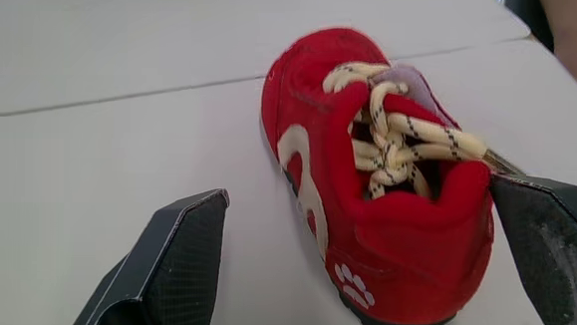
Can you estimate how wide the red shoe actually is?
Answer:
53 mm
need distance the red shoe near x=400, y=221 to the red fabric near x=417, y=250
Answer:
10 mm
